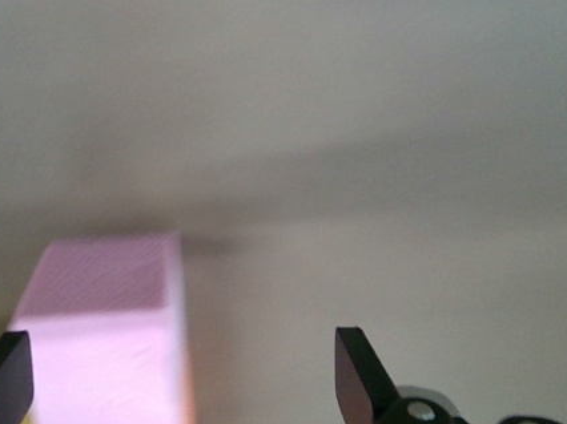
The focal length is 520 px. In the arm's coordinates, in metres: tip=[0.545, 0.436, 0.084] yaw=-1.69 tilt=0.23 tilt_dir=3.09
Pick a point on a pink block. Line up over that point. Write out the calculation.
Pink block: at (101, 302)
Spot straight below the gripper: (190, 218)
Gap right in the picture ≈ -0.031 m
Gap up in the picture ≈ -0.004 m
Picture right, in the arm's axes = (cos(yaw), sin(yaw)) = (cos(-1.69), sin(-1.69)) = (-0.119, -0.993)
Picture up, in the arm's axes = (-sin(yaw), cos(yaw)) = (0.993, -0.119)
Move = gap right × picture right + gap up × picture up = -0.031 × (-0.119, -0.993) + (-0.004) × (0.993, -0.119) = (0.000, 0.031) m
Target = tip + move = (0.545, 0.436) + (0.000, 0.031) = (0.545, 0.467) m
Length of the move = √(0.000² + 0.031²) = 0.031 m
Lined up to begin with (within 0.02 m)? 0.031 ≥ 0.02, so no
